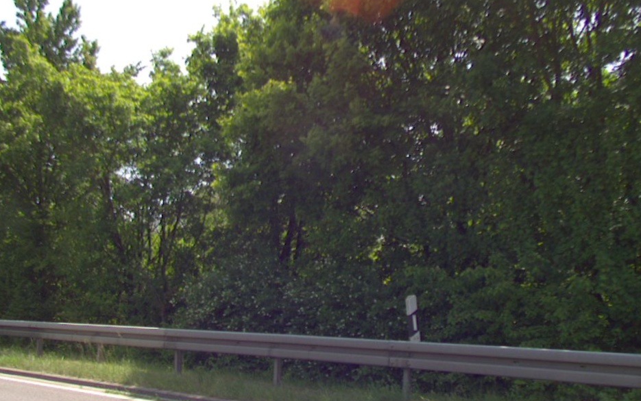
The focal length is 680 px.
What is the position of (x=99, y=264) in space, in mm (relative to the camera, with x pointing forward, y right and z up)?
(16379, -5476, -1510)

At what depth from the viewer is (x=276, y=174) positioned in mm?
12136

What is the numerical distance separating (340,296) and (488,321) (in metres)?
2.37

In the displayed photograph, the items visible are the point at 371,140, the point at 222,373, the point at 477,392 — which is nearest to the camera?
the point at 477,392

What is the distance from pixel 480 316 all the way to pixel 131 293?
391 inches

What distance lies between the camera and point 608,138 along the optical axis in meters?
9.33

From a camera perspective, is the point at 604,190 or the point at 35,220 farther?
the point at 35,220

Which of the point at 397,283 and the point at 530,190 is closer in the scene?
the point at 530,190

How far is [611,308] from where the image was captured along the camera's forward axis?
913 centimetres

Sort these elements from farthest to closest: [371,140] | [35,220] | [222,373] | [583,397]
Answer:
1. [35,220]
2. [222,373]
3. [371,140]
4. [583,397]

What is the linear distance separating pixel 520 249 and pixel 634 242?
1.51m

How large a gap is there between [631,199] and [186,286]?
9096 millimetres

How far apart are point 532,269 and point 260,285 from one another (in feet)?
16.4

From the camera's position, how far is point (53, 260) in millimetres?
17203

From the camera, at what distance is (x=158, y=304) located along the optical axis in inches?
589

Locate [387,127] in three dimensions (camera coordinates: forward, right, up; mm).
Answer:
(11406, 1058, 1119)

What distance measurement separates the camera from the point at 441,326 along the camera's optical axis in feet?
33.6

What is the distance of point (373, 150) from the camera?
1048 centimetres

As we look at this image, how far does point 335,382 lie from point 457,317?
102 inches

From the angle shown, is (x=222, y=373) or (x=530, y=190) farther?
(x=222, y=373)

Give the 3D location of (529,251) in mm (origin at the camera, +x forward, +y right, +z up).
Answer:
(10008, 2935, -725)

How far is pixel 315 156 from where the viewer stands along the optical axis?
38.1 ft

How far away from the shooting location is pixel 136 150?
15709mm
